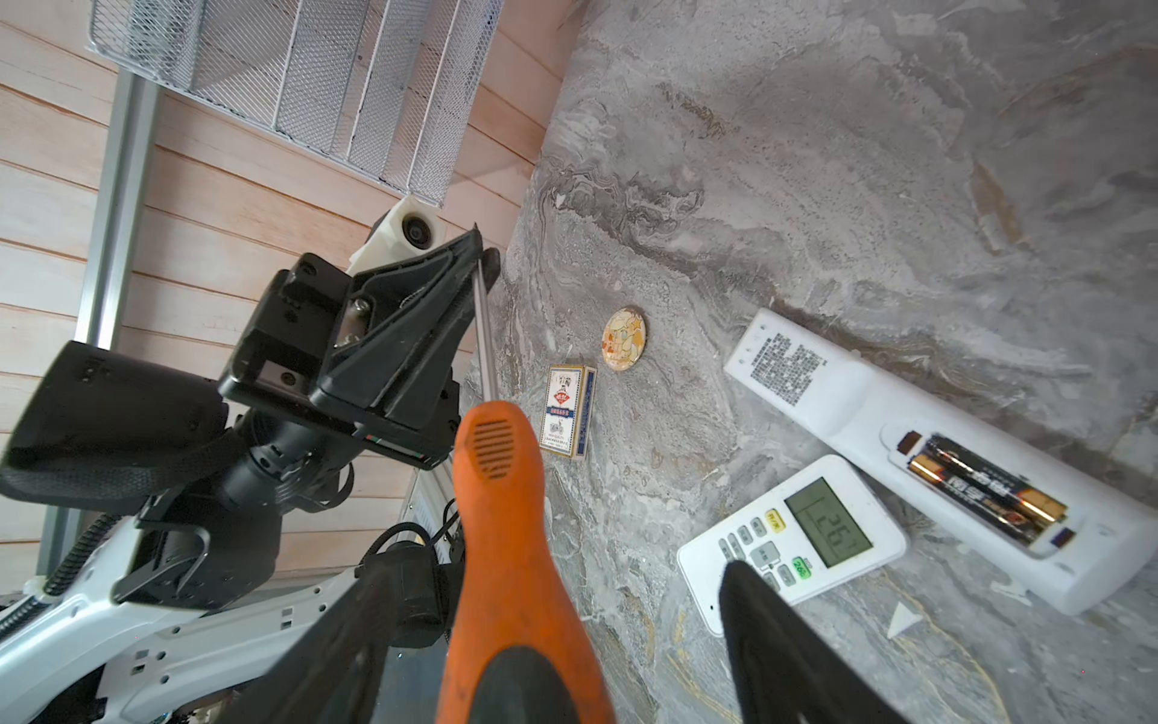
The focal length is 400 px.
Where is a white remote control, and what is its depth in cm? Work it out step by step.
Pixel: (814, 534)
Edges: (689, 585), (877, 499)
Apparent size = sqrt((877 - 689)**2 + (585 - 499)**2) = 207 px
Actual size ~ 12.8 cm
Depth = focal length * actual size / apparent size = 400 * 12.8 / 207 = 24.7 cm
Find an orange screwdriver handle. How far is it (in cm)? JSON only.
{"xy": [544, 670], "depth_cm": 6.2}
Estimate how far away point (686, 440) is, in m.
0.324
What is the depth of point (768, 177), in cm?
30.9
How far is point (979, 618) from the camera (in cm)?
18.7
